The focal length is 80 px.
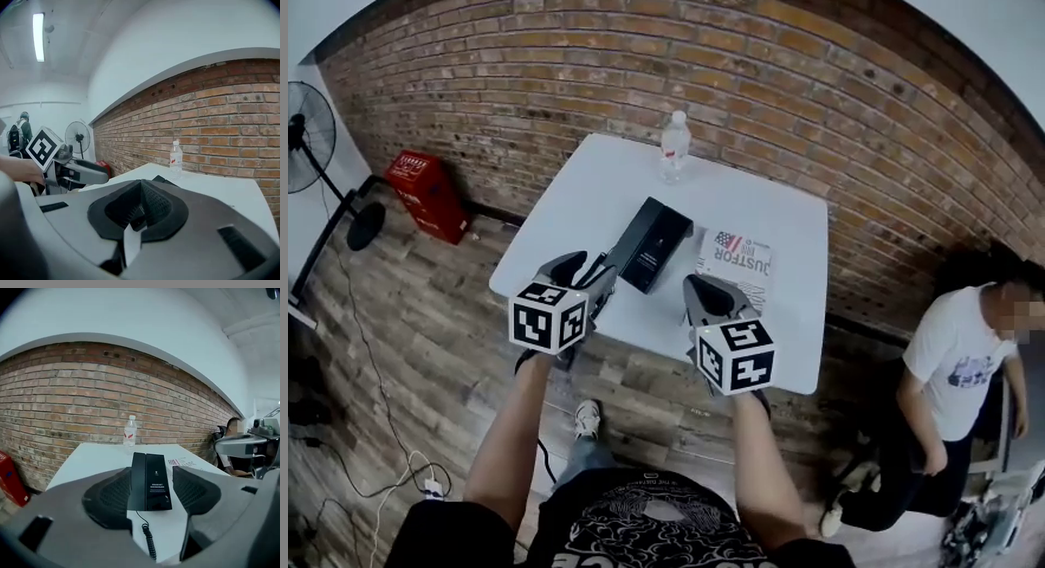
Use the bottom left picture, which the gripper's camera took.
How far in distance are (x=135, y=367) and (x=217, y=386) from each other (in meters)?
0.85

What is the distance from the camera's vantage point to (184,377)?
2.053 feet

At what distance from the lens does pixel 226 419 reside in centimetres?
100.2

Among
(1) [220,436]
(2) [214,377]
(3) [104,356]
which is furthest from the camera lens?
(1) [220,436]

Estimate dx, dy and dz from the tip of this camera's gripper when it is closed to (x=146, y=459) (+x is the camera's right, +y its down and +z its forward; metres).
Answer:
(-0.003, 0.059, 0.180)

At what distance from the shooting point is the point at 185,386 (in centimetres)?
64.7

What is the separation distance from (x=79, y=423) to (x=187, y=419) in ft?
2.96

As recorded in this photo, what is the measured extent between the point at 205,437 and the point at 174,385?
30.78 inches

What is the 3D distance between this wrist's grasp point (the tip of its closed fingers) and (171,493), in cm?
22.6

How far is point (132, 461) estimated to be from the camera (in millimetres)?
277

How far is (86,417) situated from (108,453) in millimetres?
280

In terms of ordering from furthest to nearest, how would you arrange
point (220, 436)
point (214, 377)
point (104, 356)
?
point (220, 436) → point (214, 377) → point (104, 356)

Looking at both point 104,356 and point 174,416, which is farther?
point 174,416

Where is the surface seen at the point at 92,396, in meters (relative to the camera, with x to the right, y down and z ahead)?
(-0.313, -0.199, 0.499)

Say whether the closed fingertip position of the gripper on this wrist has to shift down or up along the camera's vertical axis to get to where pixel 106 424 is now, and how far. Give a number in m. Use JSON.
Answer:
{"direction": "up", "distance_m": 0.077}

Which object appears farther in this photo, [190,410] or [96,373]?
[190,410]

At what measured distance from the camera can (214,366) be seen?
53.2cm

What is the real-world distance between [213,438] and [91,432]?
1240 mm

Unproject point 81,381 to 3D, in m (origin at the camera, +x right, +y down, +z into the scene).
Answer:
(-0.396, -0.302, 0.457)

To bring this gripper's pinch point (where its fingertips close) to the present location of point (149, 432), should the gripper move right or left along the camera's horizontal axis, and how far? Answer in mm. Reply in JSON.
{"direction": "right", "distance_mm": 51}

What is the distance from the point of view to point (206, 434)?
0.87 metres

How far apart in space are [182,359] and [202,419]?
0.69 meters

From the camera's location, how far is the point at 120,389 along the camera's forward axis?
53.2 centimetres

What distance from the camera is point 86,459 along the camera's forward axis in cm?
37.4

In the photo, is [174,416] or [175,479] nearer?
[175,479]

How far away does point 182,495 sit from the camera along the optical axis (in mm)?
62

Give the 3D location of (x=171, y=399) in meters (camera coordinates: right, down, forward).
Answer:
(0.260, -0.240, 0.641)
